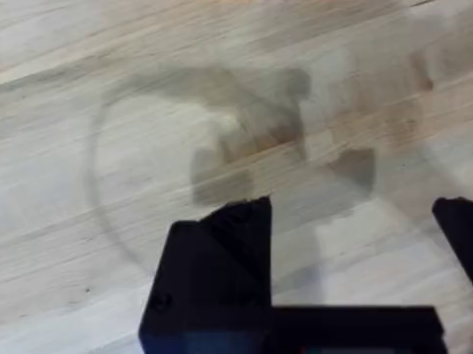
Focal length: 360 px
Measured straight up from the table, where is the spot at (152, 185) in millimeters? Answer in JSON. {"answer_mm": 0}
